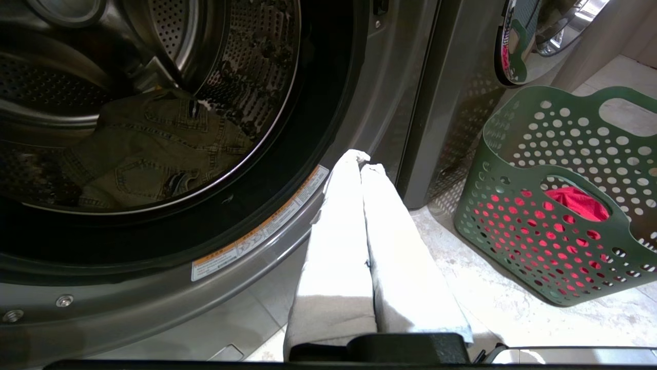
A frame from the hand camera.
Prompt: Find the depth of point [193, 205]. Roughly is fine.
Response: 18 in

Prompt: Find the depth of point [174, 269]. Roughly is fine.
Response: 16 in

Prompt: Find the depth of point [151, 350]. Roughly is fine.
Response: 16 in

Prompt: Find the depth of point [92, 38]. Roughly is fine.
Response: 24 in

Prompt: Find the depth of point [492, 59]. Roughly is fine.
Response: 22 in

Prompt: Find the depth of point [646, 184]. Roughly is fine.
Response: 26 in

